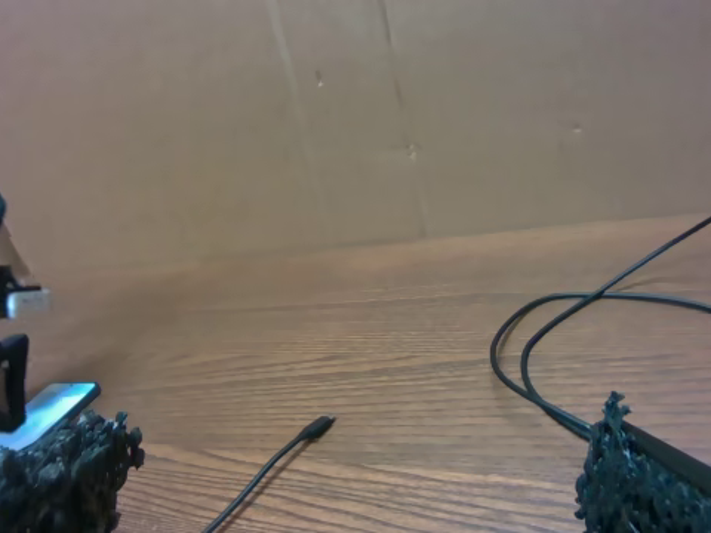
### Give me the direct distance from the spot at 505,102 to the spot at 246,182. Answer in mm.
roughly 372 millimetres

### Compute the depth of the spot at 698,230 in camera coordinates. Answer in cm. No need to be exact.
I'd estimate 48 centimetres.

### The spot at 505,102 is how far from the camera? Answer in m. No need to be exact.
Around 0.55 metres.

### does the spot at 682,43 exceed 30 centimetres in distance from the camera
yes

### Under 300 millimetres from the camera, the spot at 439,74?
no

